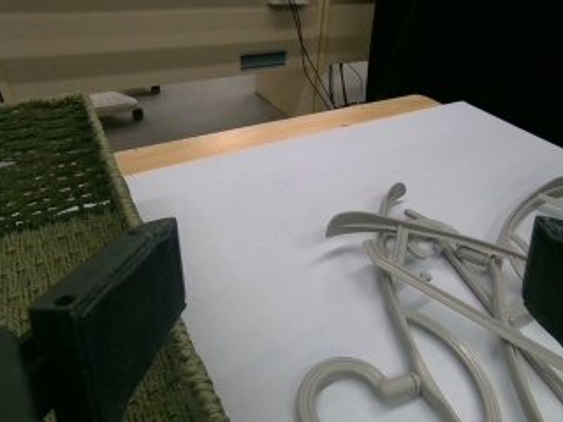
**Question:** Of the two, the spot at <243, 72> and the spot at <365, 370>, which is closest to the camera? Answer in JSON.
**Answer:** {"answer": "spot at <365, 370>"}

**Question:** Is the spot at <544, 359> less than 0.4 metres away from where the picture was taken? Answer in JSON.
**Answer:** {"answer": true}

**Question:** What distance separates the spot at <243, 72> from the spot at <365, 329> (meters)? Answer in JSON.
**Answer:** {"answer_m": 1.479}

